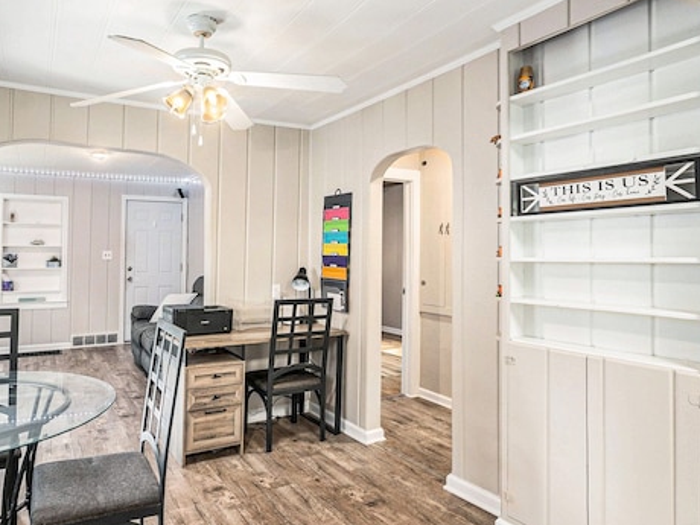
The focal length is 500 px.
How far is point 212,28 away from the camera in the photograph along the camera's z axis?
2292 mm

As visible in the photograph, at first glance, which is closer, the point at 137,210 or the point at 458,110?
the point at 458,110

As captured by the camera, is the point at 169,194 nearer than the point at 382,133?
No

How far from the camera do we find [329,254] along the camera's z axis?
410 cm

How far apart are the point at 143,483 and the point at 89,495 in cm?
20

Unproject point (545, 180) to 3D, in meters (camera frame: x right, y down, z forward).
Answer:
(0.88, -0.38, 2.39)

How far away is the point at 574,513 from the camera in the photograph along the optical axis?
228 centimetres

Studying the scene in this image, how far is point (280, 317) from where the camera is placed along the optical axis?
3.55 meters

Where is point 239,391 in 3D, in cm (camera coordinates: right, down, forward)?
(-76, 88, 339)

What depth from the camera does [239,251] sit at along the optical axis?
400 cm

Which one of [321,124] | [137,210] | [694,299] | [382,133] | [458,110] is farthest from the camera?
[137,210]

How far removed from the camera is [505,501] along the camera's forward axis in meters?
2.55

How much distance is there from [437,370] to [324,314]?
1.54 meters

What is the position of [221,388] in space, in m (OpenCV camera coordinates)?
(-0.87, 0.85, 3.32)

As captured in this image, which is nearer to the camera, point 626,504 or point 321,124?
point 626,504

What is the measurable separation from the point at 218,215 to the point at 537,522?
2876mm

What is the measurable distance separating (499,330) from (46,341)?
597cm

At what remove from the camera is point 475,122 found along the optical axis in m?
2.85

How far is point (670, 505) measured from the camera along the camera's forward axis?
77.9 inches

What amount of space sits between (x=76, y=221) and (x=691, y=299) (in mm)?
6697

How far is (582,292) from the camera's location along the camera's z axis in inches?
94.0

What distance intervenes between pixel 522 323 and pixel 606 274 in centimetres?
45

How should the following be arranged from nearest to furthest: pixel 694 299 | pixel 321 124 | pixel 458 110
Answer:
pixel 694 299 → pixel 458 110 → pixel 321 124
